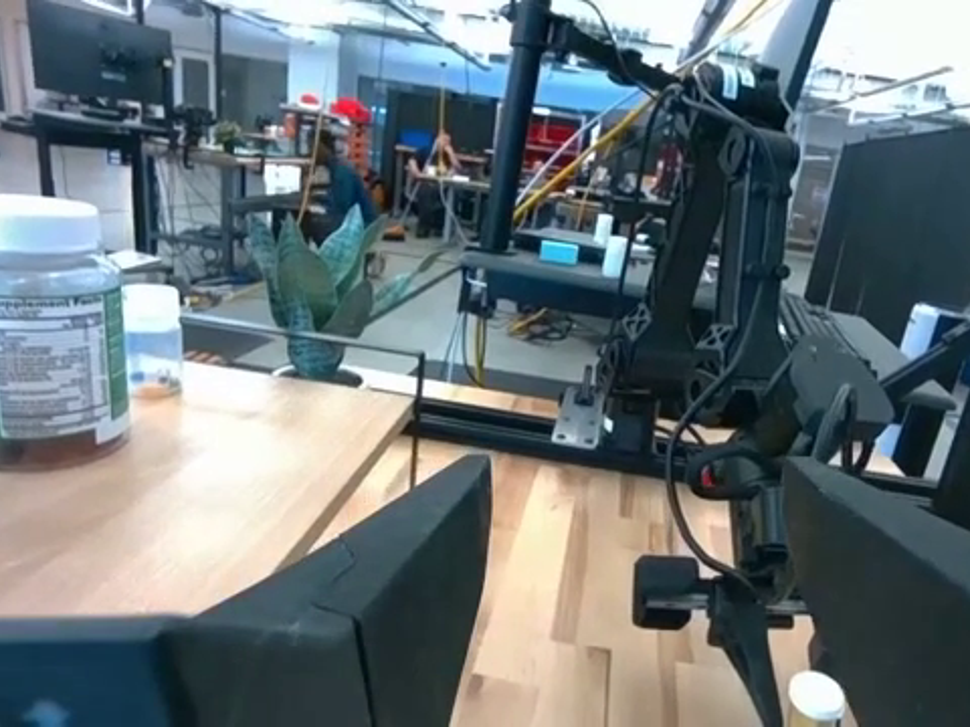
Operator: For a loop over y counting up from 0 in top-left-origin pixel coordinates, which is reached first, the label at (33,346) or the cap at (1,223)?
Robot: the cap
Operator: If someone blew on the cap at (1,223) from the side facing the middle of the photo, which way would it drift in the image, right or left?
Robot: left
